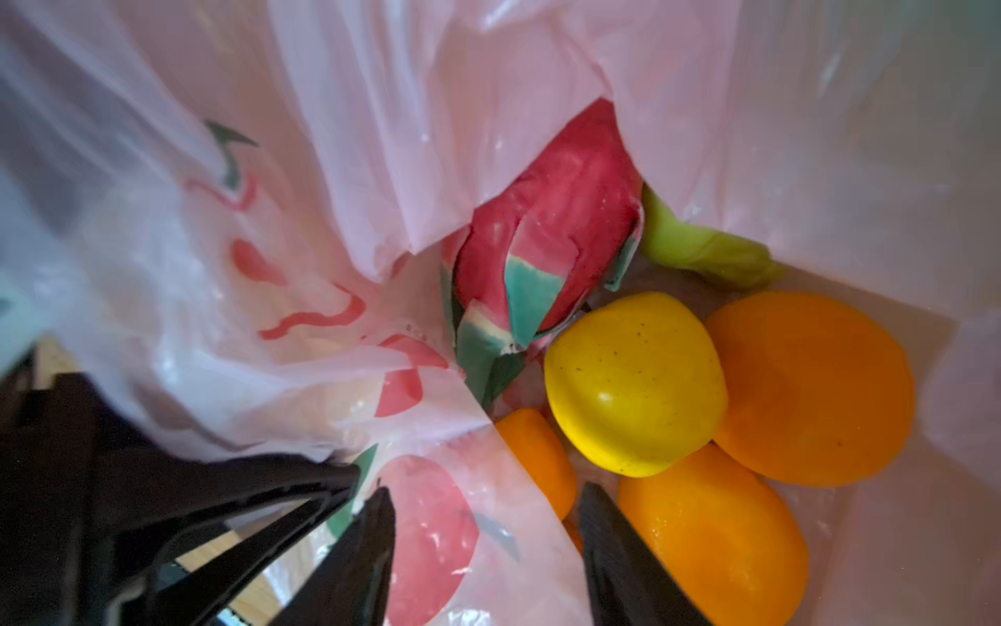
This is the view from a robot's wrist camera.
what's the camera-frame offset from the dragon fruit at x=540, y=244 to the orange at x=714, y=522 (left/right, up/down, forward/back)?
right 74 mm, down 107 mm, forward 8 mm
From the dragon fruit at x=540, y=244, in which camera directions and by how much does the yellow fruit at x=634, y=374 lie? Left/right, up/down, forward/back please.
right 35 mm, down 47 mm, back 5 mm
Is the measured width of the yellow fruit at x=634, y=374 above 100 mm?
nope
